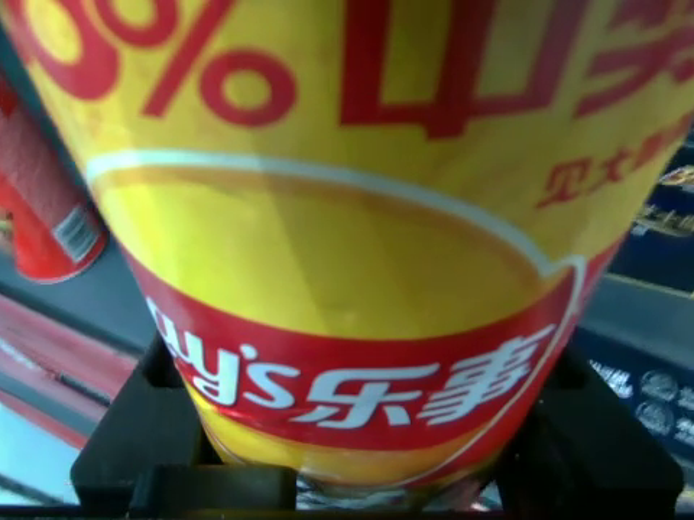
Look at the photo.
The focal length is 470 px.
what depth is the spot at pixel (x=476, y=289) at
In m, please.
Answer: 0.049 meters
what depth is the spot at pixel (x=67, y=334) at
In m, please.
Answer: 0.294 meters
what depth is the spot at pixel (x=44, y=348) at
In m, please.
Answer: 0.297 meters
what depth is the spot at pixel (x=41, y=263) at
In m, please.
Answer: 0.302 meters
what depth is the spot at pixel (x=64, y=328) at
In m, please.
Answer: 0.296 meters
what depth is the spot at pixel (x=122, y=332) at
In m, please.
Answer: 0.294 meters
